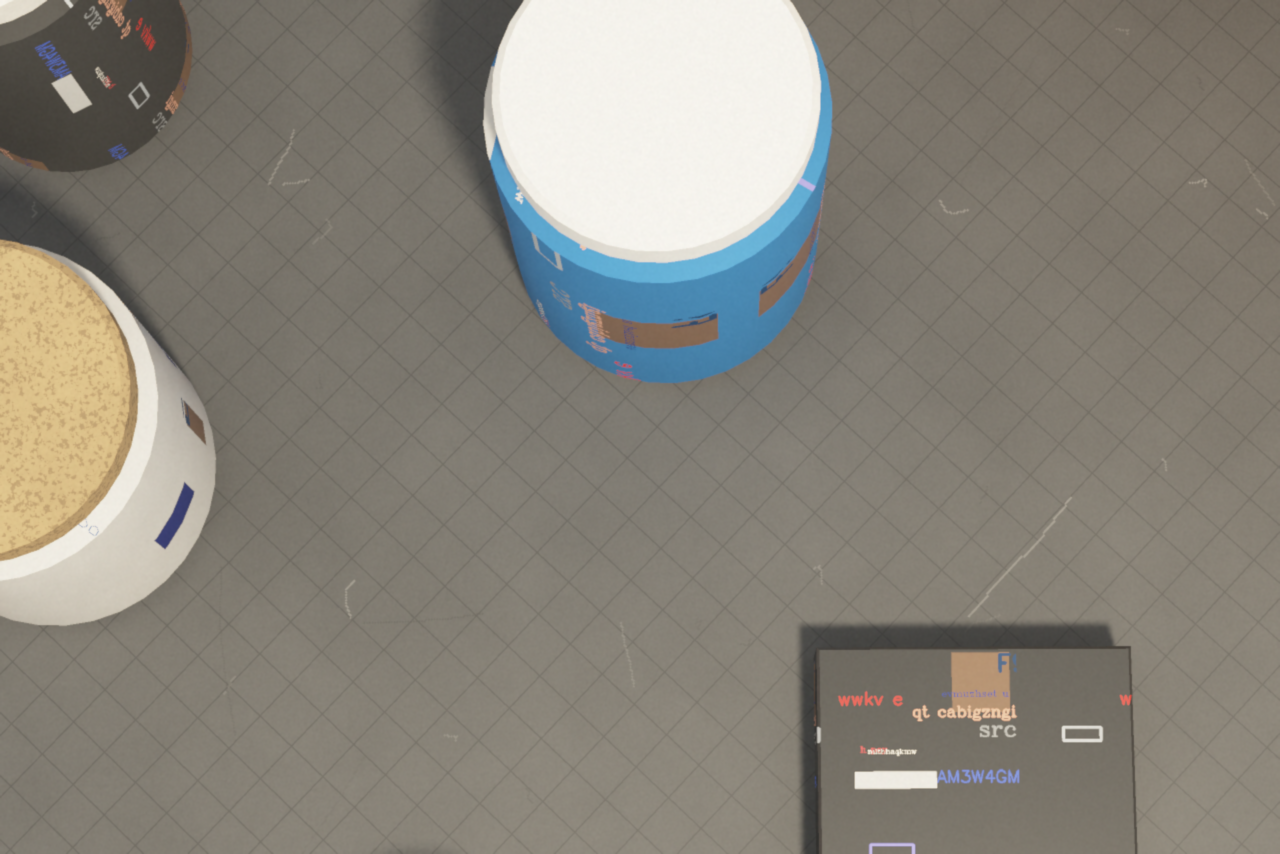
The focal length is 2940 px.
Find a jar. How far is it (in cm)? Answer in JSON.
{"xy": [661, 175], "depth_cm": 70.8}
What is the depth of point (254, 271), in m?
0.86
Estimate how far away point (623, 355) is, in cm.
81.2
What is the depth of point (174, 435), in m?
0.78
